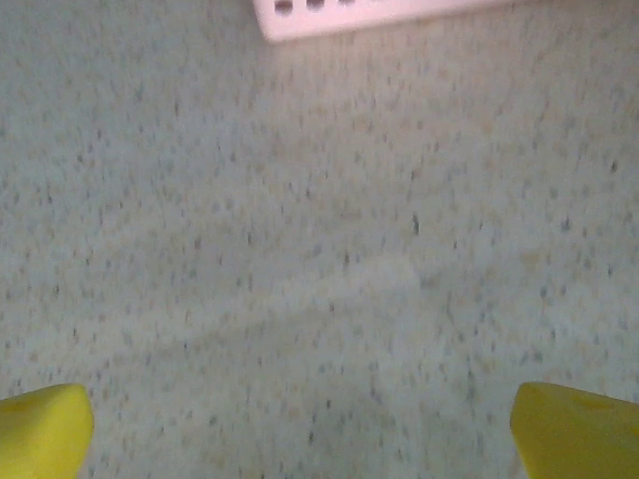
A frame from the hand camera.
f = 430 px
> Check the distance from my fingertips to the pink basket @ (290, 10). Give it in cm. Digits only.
18.0
